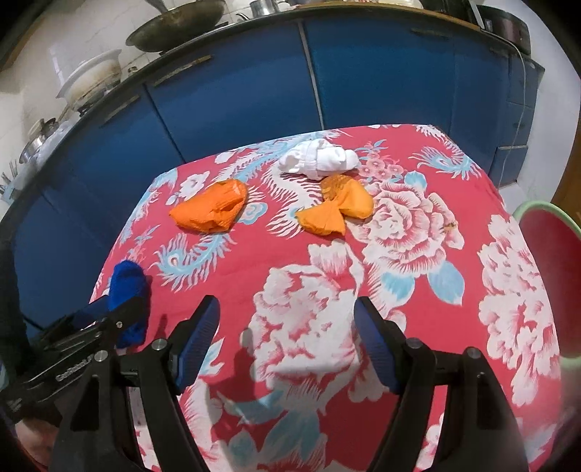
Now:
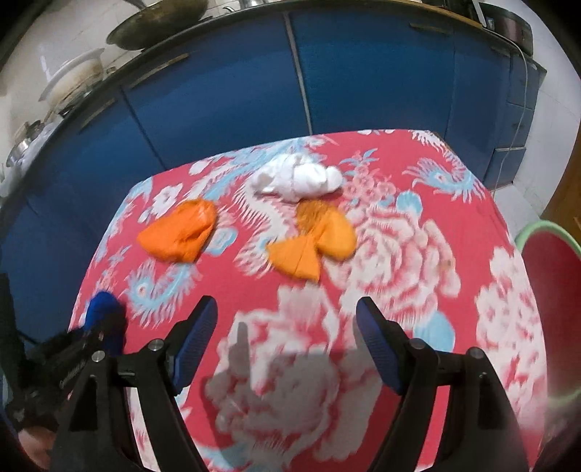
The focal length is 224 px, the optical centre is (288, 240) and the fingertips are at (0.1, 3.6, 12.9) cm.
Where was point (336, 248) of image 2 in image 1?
[358, 210]
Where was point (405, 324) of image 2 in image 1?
[420, 271]
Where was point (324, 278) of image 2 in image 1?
[348, 236]
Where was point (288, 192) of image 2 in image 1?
[312, 171]
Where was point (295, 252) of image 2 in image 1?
[322, 214]
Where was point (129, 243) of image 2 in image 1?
[157, 223]
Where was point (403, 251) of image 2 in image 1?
[412, 215]
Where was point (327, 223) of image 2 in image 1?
[349, 190]
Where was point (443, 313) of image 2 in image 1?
[451, 263]
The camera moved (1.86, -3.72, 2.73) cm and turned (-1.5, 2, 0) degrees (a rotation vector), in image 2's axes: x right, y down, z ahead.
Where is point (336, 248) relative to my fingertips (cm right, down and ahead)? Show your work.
Same point in image 1: (358, 210)
Lens distortion: small
Corrected for the turn = (358, 210) rotated by (1.5, -2, 0) degrees = (350, 204)
Disparity in y = 204 − 248 = -44 px
Pixels from centre = 204 − 240 = -36 px
Depth = (focal length × move down − pixels from centre × move ahead) ÷ disparity = (224 × (-3.72) − (-36) × 2.73) ÷ (-44) = (-833.28 − (-98.28)) ÷ (-44) = -735 ÷ (-44) = 16.7 cm
Right of the camera = (x − centre x) × depth ÷ focal length = (336 − 288) × 16.7 ÷ 224 = 3.6 cm
Down from the camera = (y − centre y) × depth ÷ focal length = (248 − 240) × 16.7 ÷ 224 = 0.6 cm
From the fingertips = (right, down, depth) − fingertips = (3.6, 0.6, 16.7) − (0.1, 3.6, 12.9) = (3.5, -3.0, 3.8) cm
Between the fingers? no
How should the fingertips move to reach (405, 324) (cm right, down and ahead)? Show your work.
Same point in image 1: (420, 271)
Lens distortion: too large to triangulate
Estimated depth ≈ 12.9 cm
Right of the camera ≈ 8.0 cm
Down from the camera ≈ 5.7 cm
From the fingertips = (right, down, depth) − fingertips = (8.0, 5.7, 12.9) − (0.1, 3.6, 12.9) = (7.9, 2.1, 0.0) cm
Between the fingers? no
